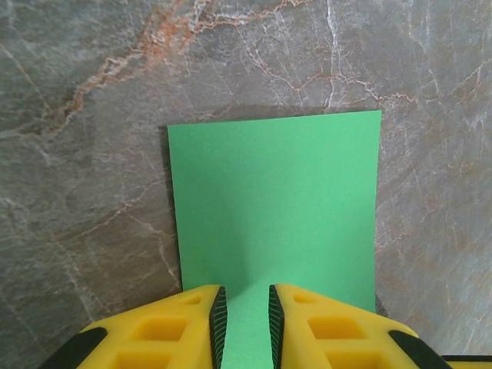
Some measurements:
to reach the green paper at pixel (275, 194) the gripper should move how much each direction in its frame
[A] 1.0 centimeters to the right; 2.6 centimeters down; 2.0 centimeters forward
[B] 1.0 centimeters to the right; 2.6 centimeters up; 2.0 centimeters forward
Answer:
[B] 1.0 centimeters to the right; 2.6 centimeters up; 2.0 centimeters forward
